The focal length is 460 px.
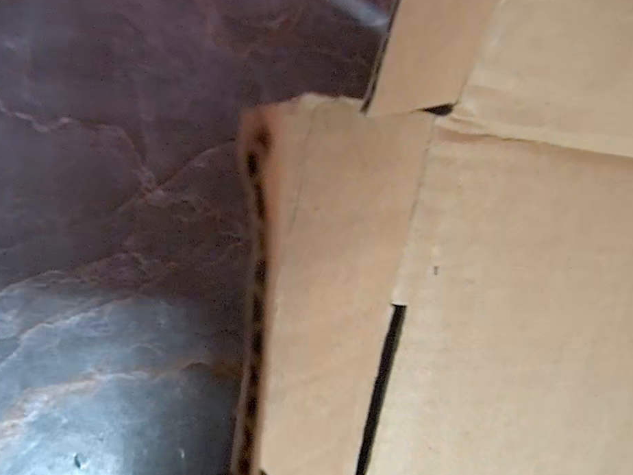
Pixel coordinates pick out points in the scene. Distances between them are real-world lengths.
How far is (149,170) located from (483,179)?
0.302ft

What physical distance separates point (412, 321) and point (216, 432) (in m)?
0.066

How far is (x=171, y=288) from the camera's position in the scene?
0.121m

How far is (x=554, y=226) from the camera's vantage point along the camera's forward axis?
0.513ft

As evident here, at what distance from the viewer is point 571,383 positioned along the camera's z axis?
0.182 meters

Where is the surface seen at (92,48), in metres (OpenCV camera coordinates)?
(-0.053, -0.042, 0.101)

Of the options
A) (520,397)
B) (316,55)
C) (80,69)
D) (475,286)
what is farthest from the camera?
(520,397)

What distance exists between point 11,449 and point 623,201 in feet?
0.641

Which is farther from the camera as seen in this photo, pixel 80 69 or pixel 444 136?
pixel 444 136

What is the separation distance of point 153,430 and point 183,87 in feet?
0.292

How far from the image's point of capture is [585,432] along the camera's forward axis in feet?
0.635

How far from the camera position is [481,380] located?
161 mm

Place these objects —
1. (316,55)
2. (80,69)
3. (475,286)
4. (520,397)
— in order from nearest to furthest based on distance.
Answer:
(80,69), (316,55), (475,286), (520,397)

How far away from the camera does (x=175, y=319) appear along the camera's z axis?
12.3 cm

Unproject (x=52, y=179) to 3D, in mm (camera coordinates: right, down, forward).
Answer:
(-64, -13, 102)

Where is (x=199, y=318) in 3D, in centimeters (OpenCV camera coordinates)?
(-3.4, 2.1, 12.7)

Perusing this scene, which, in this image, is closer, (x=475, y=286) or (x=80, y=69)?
(x=80, y=69)

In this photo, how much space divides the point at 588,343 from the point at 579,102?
0.269 ft

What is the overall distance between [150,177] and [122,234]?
1.6cm

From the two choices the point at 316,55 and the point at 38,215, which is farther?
the point at 316,55

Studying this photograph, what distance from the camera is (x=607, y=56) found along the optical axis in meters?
0.143

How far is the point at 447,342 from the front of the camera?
5.92 inches

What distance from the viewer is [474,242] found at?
14.4 centimetres
